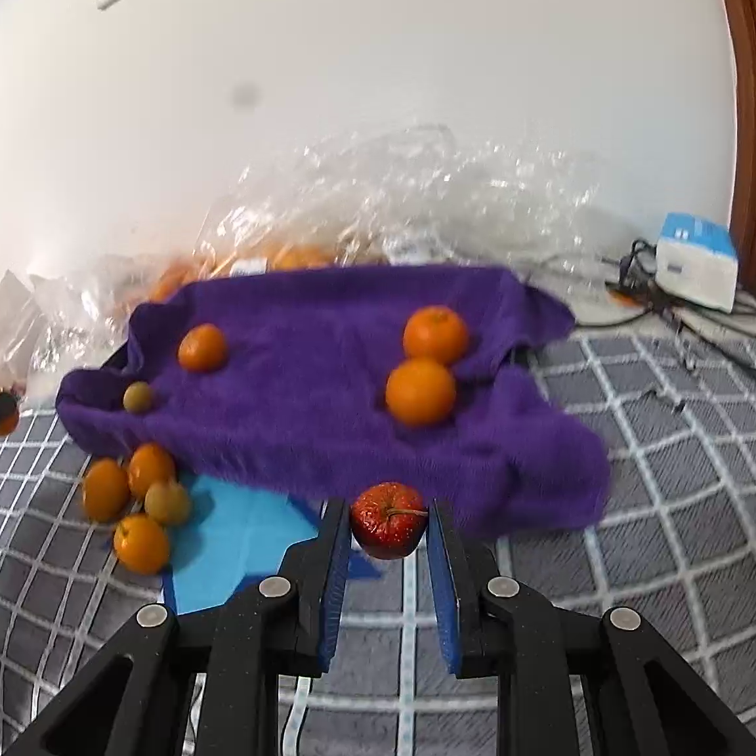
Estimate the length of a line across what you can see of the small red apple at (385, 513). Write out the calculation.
Real size ≈ 2.2 cm
Edge pixels: (372, 487), (408, 554)
Size in the image = √((408 − 372)² + (554 − 487)²) = 76 px
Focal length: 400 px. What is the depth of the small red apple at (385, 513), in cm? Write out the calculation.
Distance from the camera = focal length × real size ÷ size in the image = 400 × 2.2 ÷ 76 = 11.6 cm
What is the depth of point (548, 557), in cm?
16.3
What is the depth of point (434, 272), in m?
0.320
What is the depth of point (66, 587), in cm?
17.0
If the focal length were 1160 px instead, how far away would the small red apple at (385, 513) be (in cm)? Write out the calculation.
Distance from the camera = focal length × real size ÷ size in the image = 1160 × 2.2 ÷ 76 = 33.6 cm
